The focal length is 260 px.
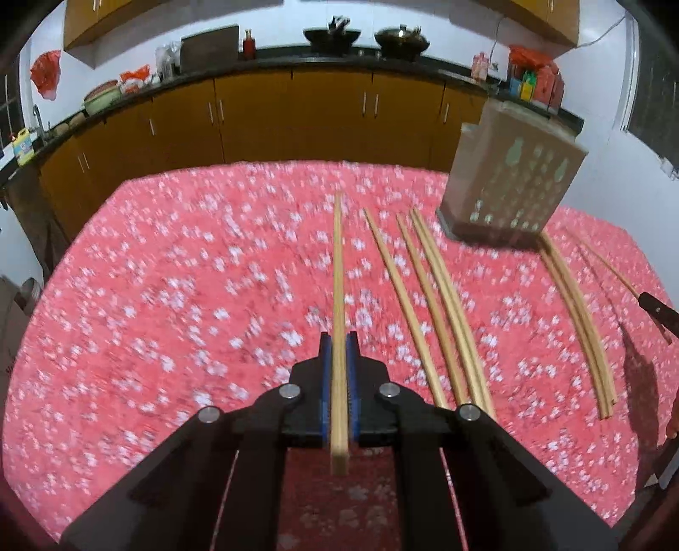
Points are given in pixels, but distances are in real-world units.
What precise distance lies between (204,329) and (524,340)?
0.808ft

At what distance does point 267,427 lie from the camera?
0.061 m

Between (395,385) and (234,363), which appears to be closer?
(395,385)

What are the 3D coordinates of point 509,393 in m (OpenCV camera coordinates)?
(0.120, 0.082, 0.141)

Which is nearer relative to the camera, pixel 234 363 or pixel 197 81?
pixel 234 363

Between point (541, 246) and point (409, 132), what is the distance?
117.5 cm

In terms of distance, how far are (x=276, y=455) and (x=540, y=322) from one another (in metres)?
0.235

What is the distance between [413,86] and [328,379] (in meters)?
1.362

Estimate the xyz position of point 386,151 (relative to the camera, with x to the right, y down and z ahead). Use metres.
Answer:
(0.255, -0.669, 1.260)

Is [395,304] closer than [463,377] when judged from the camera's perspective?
No

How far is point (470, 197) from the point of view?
20.6cm

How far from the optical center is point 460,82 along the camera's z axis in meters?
0.937

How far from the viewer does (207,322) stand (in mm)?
168

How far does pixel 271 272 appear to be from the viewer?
20.3 centimetres

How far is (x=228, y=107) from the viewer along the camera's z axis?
3.248 ft

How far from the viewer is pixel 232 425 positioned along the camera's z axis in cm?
6.5

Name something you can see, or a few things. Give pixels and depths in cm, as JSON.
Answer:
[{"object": "perforated beige holder", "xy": [516, 178], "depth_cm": 18.3}, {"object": "red floral cloth", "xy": [149, 318], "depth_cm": 16.3}]

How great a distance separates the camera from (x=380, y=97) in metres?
1.031
